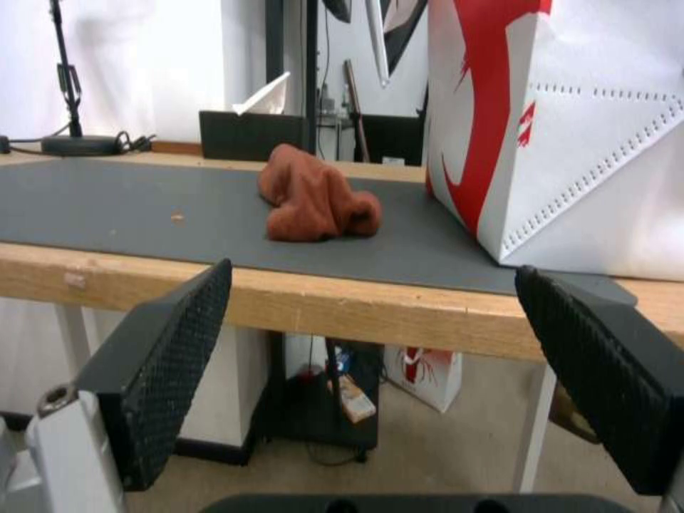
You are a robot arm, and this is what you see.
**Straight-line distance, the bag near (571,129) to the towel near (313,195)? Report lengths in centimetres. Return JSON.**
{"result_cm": 20.1}

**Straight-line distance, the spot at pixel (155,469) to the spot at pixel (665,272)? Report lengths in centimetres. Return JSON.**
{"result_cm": 35.4}

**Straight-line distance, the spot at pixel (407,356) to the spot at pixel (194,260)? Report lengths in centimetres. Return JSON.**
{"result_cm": 118.6}

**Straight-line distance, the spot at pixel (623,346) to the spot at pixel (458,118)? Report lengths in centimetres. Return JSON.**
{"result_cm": 30.8}

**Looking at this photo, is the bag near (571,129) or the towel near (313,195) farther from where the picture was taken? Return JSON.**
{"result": "towel"}

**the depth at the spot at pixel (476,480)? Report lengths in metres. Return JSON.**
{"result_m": 1.080}

